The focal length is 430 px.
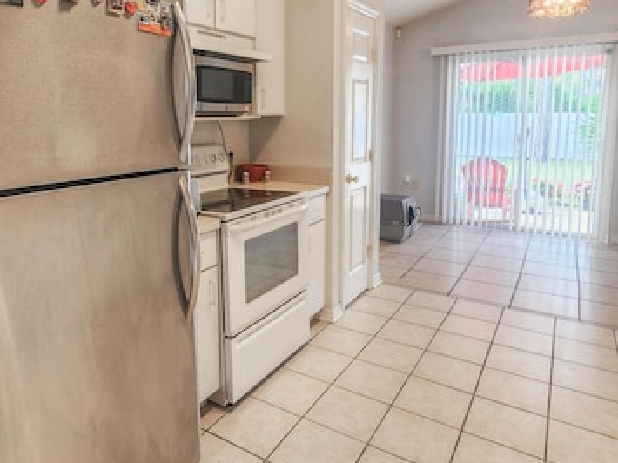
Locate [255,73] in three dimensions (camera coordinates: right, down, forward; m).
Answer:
(-0.33, -0.93, 2.37)

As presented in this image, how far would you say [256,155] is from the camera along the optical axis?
2.94 m

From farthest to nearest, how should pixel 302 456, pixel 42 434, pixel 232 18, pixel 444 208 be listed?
pixel 444 208, pixel 232 18, pixel 302 456, pixel 42 434

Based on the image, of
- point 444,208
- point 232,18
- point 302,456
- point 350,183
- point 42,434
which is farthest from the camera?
point 444,208

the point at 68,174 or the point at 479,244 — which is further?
the point at 479,244

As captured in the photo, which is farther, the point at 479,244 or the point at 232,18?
the point at 479,244

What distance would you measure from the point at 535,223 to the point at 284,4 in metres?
3.99

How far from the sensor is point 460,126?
527cm

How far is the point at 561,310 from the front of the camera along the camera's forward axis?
3.24 meters

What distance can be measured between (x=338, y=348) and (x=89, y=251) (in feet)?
5.84

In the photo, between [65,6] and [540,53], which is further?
[540,53]

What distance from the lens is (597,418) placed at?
2.15m

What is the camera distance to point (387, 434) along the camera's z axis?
77.5 inches

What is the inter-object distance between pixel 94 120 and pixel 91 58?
0.16 m

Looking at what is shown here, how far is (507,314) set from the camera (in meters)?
3.15

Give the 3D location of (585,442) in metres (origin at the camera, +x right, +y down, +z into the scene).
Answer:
(1.08, 0.82, 2.00)

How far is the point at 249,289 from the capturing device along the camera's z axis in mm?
2014

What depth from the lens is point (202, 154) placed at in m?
2.36

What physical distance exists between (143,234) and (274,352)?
48.1 inches

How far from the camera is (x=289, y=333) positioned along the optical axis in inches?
94.1

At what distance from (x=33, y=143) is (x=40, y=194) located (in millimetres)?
122

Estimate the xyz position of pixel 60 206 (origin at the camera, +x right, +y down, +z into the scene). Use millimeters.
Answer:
(-625, -65, 1000)

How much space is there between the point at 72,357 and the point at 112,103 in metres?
0.68
